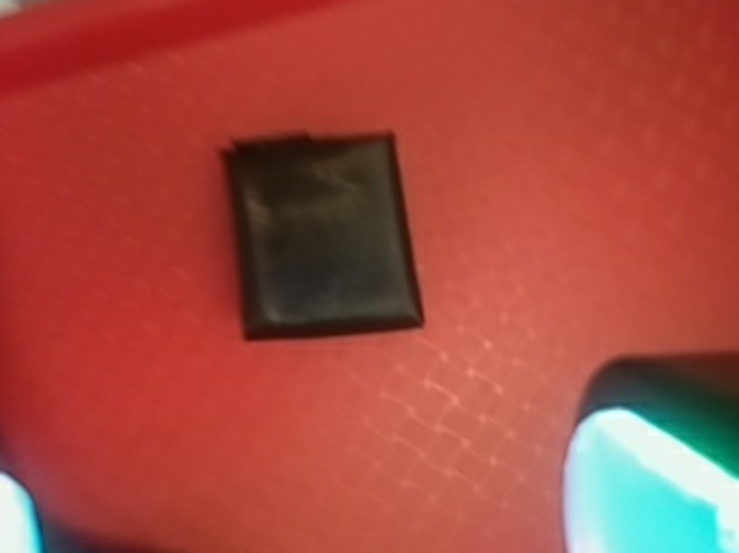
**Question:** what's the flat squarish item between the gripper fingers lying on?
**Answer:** a red textured surface

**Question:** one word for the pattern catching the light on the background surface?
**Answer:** crosshatch

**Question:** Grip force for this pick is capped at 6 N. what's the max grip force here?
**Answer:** The grip force is capped at 6 N.

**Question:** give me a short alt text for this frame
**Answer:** Small black square item on red surface

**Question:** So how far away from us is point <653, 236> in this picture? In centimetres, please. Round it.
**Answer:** 20 cm

